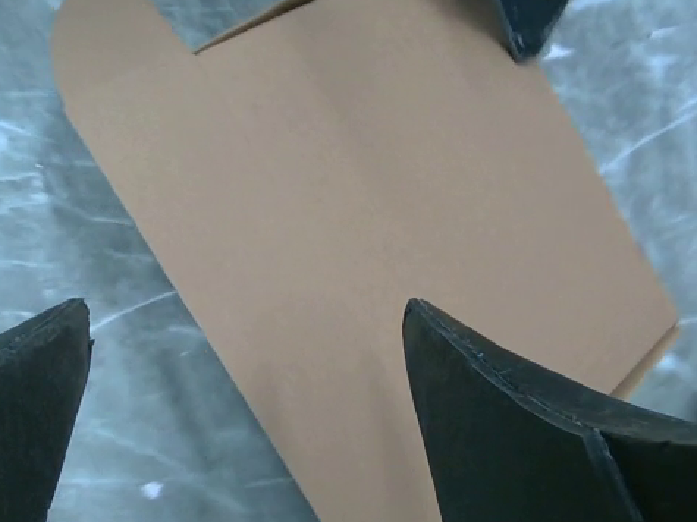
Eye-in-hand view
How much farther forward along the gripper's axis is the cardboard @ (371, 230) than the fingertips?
91 millimeters more.
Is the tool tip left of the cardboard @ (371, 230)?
Yes
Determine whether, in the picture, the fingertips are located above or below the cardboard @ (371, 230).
The fingertips appear below the cardboard @ (371, 230) in the picture.
